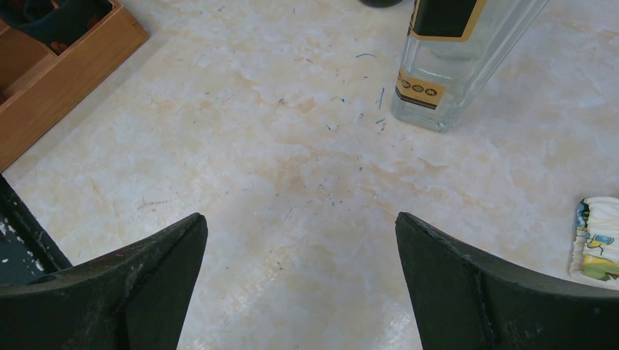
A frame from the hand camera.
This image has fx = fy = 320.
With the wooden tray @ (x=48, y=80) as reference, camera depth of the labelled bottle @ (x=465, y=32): closer.
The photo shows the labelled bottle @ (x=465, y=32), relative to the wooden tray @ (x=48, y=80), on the right.
